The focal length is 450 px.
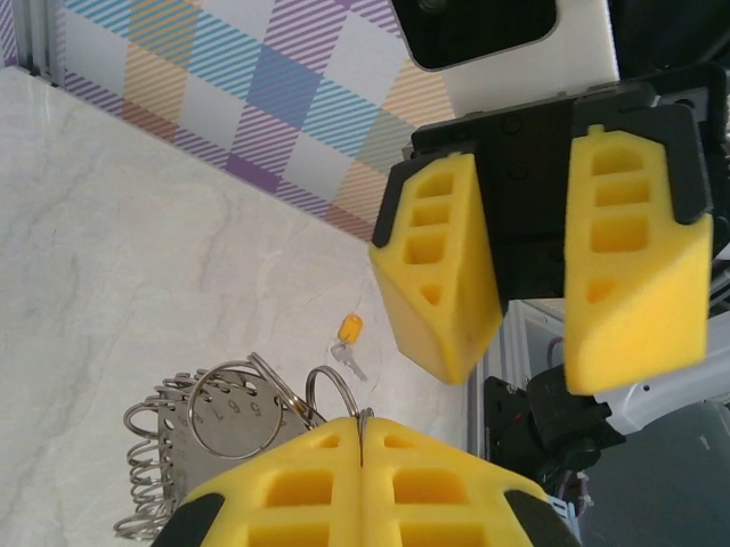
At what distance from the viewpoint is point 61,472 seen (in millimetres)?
329

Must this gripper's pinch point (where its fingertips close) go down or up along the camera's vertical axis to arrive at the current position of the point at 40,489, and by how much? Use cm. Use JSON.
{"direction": "down", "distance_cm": 11.9}

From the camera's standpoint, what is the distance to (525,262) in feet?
0.513

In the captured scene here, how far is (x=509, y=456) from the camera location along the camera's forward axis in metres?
0.478

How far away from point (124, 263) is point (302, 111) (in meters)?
0.324

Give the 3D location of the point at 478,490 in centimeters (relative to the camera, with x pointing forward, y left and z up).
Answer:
(6.4, -1.7, -3.1)

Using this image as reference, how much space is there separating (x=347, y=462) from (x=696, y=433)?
0.872 meters

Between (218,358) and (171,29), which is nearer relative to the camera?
(218,358)

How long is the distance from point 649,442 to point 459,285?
0.719 metres

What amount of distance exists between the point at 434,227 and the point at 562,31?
0.068 metres

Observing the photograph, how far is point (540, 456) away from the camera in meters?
0.456

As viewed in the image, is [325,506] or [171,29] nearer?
[325,506]

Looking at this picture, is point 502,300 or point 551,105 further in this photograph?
point 502,300

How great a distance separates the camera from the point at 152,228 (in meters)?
0.515

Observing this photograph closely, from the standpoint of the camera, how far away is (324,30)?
56.3cm

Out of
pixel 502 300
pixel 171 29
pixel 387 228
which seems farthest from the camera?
pixel 171 29

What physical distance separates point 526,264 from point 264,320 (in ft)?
1.257

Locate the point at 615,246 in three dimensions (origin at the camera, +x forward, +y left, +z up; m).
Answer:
(0.096, -0.055, 0.006)

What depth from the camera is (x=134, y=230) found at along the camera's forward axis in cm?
50.3

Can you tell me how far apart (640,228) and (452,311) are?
0.042 metres

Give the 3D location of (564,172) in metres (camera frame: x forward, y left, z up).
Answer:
(0.138, -0.064, 0.032)

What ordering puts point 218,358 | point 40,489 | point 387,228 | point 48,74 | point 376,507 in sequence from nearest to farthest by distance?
1. point 376,507
2. point 387,228
3. point 40,489
4. point 218,358
5. point 48,74

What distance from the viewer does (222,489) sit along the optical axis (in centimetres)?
6.5

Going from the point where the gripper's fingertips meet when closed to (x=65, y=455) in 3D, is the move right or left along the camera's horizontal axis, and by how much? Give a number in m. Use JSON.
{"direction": "left", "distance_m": 0.223}

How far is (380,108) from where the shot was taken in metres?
0.614

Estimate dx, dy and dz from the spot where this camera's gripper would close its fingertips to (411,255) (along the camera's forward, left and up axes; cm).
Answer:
(2.5, -1.3, 4.0)

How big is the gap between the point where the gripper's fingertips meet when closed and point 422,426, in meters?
0.430
